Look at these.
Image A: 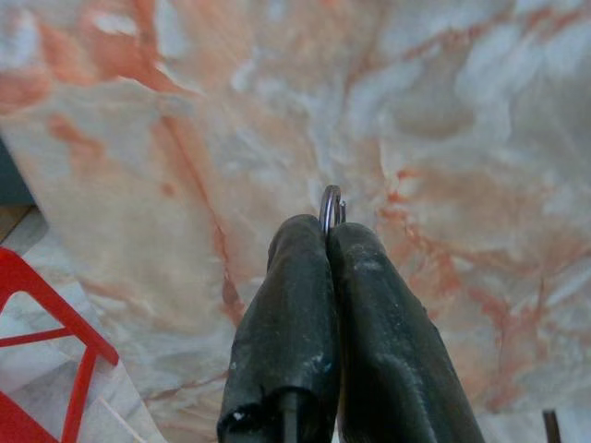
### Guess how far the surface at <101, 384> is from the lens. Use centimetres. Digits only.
92.2

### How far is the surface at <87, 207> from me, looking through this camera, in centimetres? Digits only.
30.3

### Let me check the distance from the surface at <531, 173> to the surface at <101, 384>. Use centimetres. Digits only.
102.6

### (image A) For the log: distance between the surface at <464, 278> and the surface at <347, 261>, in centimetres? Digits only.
37.2

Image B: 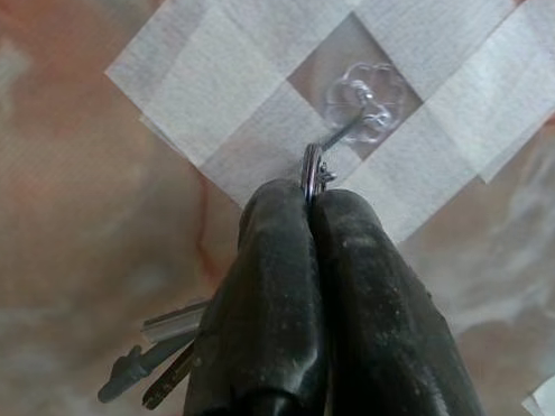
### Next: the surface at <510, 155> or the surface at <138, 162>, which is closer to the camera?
surface at <138, 162>

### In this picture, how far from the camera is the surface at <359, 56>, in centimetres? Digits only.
11.7

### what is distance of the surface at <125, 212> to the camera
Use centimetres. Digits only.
12.6

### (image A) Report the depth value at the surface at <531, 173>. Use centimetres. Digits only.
32.0

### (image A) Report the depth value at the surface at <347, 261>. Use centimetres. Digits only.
7.3

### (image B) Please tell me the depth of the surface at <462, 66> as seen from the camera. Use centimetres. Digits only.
12.6

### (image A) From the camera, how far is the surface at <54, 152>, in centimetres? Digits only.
27.3

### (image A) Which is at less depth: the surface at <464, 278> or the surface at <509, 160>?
surface at <509, 160>

